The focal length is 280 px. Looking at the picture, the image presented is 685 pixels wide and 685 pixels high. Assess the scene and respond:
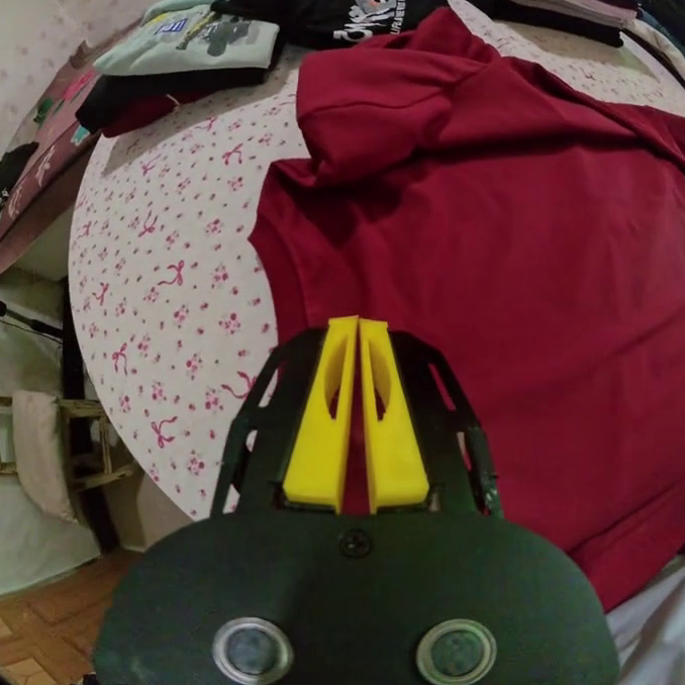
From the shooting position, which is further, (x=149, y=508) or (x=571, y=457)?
(x=149, y=508)

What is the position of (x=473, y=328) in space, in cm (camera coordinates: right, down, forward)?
(9.5, -0.9, 19.3)

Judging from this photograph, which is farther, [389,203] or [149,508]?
[149,508]

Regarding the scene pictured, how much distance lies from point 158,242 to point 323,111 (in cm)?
22.4

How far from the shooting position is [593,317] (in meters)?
0.175

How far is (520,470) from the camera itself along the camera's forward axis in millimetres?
174

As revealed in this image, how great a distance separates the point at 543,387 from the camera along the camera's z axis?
0.585ft

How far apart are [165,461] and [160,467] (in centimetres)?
1.1

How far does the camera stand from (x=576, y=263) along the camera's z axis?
0.183 m

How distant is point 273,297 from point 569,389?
240 millimetres

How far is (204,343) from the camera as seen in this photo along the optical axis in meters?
0.236

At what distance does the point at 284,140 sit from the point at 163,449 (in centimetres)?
33.6

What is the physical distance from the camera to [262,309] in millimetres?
230

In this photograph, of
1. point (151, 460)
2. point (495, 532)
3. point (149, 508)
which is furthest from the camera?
point (149, 508)

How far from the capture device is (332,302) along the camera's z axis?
21.2 centimetres

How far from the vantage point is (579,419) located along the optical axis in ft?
0.555

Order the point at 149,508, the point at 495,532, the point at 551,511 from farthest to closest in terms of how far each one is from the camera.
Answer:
the point at 149,508 → the point at 551,511 → the point at 495,532

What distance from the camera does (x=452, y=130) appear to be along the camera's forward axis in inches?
7.78

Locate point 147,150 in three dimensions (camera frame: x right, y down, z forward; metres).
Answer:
(-0.294, -0.275, 0.301)

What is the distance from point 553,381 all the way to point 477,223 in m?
0.139

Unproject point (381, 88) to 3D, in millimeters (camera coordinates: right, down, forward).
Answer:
(29, -205, 172)

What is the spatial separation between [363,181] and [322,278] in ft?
0.306

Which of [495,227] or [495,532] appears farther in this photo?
[495,227]
